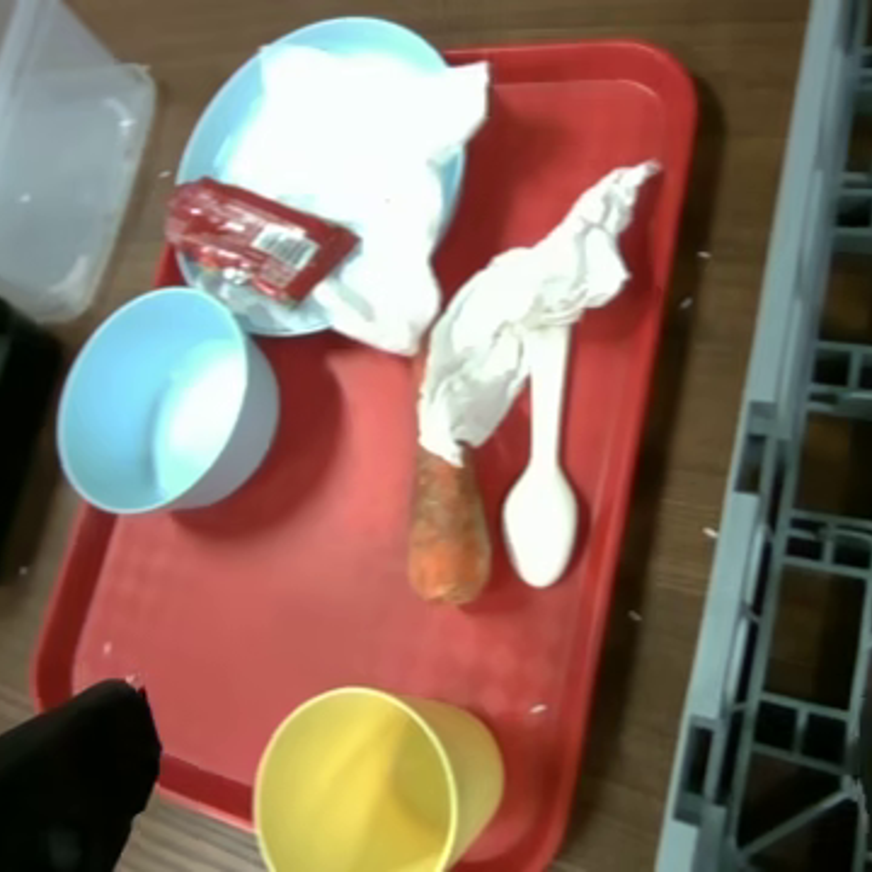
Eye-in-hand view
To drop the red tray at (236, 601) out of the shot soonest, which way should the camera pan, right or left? right
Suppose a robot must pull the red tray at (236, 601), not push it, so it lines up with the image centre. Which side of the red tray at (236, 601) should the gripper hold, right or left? right
